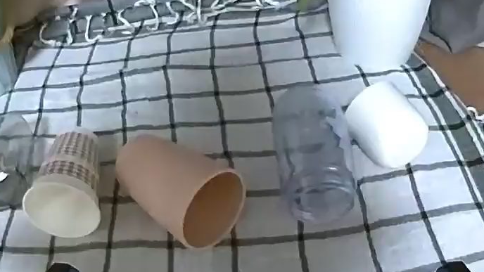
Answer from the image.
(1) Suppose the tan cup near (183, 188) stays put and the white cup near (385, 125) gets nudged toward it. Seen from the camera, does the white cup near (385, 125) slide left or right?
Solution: left
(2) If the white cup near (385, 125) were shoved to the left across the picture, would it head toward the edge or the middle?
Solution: the middle
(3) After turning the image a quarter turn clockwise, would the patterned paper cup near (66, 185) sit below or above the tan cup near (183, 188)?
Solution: above
